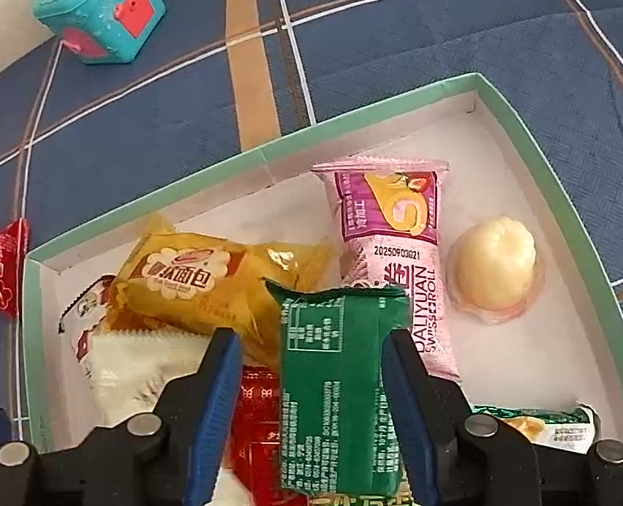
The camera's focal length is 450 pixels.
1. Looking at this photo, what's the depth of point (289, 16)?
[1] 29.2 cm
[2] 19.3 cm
1
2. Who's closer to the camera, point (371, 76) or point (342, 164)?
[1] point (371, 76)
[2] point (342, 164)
2
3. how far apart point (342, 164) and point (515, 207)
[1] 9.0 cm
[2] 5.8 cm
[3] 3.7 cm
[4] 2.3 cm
1
